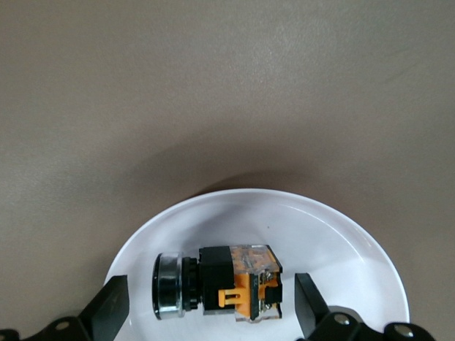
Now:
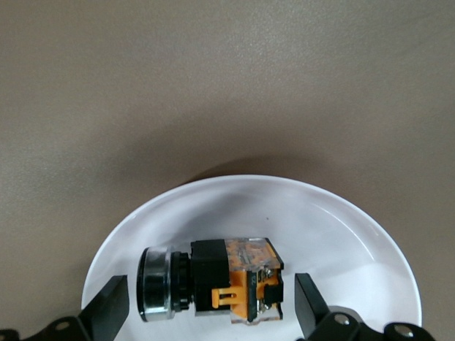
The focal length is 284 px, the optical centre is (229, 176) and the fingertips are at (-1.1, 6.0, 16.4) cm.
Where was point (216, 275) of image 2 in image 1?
[222, 277]
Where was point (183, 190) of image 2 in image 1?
[192, 202]
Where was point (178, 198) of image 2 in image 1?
[187, 209]
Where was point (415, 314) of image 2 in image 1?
[403, 312]
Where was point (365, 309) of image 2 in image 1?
[359, 307]
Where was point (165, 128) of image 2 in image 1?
[177, 147]
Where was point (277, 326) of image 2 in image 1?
[277, 324]
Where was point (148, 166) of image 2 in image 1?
[161, 180]
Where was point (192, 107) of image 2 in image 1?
[200, 128]
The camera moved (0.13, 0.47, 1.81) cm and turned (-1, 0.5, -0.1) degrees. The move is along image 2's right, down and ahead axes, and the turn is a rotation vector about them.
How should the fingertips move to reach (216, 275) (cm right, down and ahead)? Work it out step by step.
Match in image 1: (222, 277)
Lens distortion: small
Without the rotation = (222, 277) rotated by (1, -0.5, 0.1) degrees = (219, 271)
Disparity in y = 271 − 275 = -4 px, too small to triangulate
Depth by eye ≈ 13.2 cm
Right of the camera = (x − centre x) × depth / focal length = (216 − 229) × 13.2 / 284 = -0.6 cm
Down from the camera = (y − centre y) × depth / focal length = (275 − 176) × 13.2 / 284 = 4.6 cm
Offset = (right, down, depth) − fingertips = (-0.6, 4.6, 13.2) − (-1.1, 6.0, 16.4) = (0.5, -1.4, -3.2) cm
Would closing now pinch that exact spot? maybe
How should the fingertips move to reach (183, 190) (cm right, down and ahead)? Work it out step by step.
Match in image 1: (192, 202)
Lens distortion: small
Without the rotation = (192, 202) rotated by (1, -0.5, 0.1) degrees = (189, 197)
Disparity in y = 197 − 190 = 7 px, too small to triangulate
Depth by eye ≈ 14.5 cm
Right of the camera = (x − centre x) × depth / focal length = (183 − 229) × 14.5 / 284 = -2.3 cm
Down from the camera = (y − centre y) × depth / focal length = (190 − 176) × 14.5 / 284 = 0.7 cm
Offset = (right, down, depth) − fingertips = (-2.3, 0.7, 14.5) − (-1.1, 6.0, 16.4) = (-1.2, -5.3, -1.9) cm
Would closing now pinch that exact spot? no
